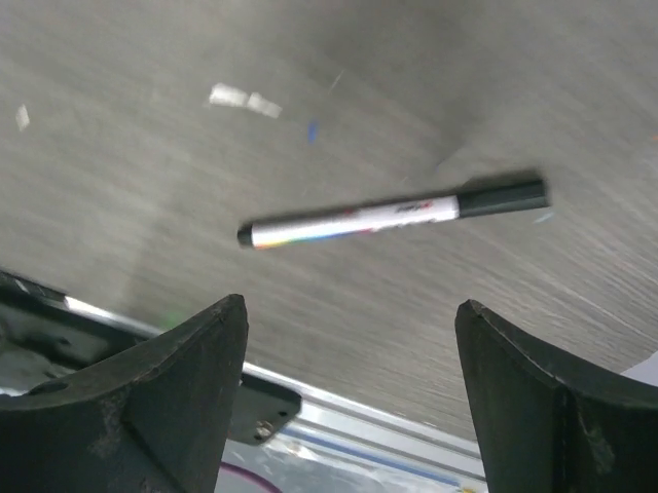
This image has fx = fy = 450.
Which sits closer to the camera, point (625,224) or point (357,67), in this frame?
point (357,67)
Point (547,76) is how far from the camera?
about 16 cm
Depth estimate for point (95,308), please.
about 26 cm
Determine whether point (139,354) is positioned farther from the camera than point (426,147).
nope
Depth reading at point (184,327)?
about 12 cm
